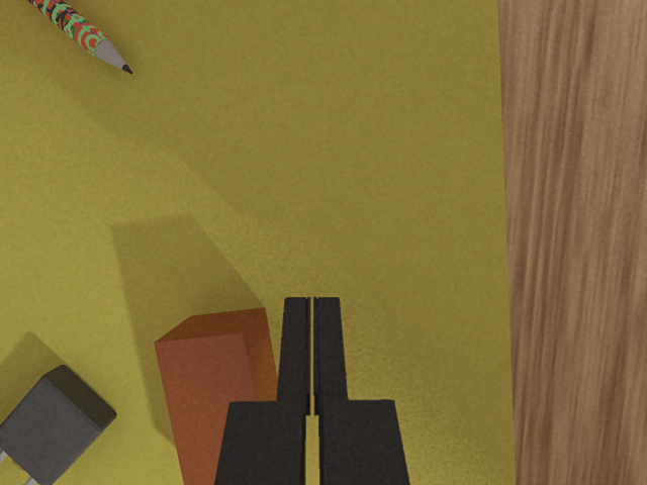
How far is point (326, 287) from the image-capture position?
0.169m

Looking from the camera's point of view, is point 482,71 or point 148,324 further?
point 148,324

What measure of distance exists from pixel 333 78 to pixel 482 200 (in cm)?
7.5

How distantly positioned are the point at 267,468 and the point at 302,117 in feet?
0.401

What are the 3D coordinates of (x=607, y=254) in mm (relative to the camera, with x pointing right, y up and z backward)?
(109, -4, -157)

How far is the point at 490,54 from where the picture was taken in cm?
14.9

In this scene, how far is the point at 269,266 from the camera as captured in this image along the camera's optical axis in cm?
17.1

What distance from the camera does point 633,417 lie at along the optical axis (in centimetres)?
16.5

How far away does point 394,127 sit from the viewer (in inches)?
6.18

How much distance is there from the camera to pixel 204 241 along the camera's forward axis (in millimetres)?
173

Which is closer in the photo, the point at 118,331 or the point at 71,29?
the point at 71,29

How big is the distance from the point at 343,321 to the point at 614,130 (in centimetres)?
12.6

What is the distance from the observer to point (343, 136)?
0.160 metres

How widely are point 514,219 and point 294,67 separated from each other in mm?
104

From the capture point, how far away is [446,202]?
159mm

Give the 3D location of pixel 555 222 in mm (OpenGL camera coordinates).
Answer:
(90, 8, -157)

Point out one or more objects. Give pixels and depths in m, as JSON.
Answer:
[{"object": "plug", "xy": [54, 425], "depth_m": 0.178}, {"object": "block", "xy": [212, 379], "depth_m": 0.148}]

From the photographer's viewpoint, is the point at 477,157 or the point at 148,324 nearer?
the point at 477,157
